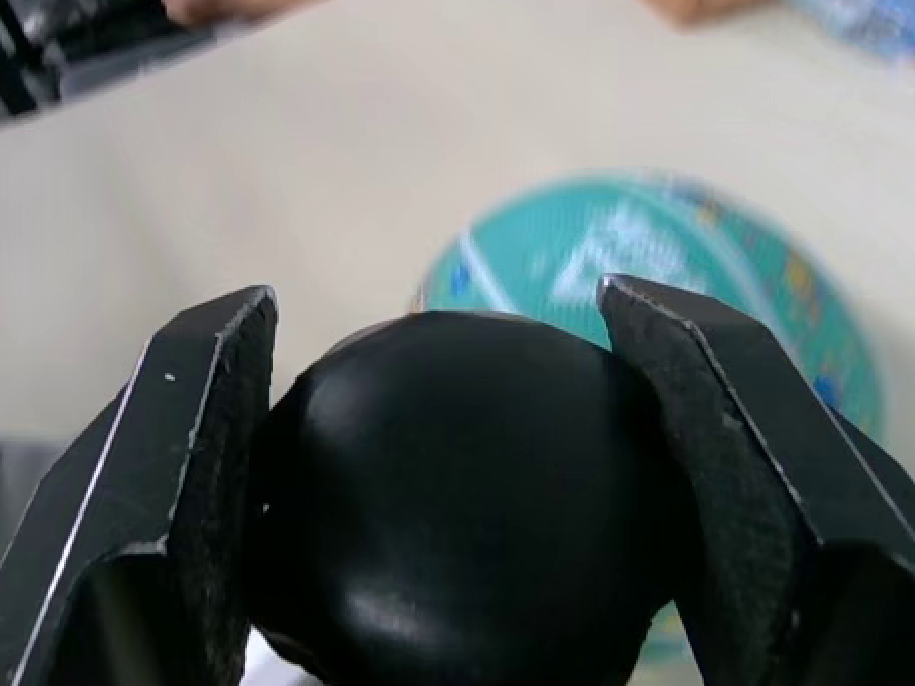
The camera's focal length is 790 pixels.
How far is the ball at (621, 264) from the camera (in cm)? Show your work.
Physical span ≈ 13.8 cm
Endpoints: (475, 223), (863, 333)
Span in the image = sqrt((863 - 475)^2 + (333 - 223)^2) = 403 px
Distance from the camera = focal length * physical span / span in the image = 790 * 13.8 / 403 = 27.1 cm
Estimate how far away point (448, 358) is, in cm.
8.2
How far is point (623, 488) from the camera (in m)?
0.072
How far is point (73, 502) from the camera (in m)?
0.061
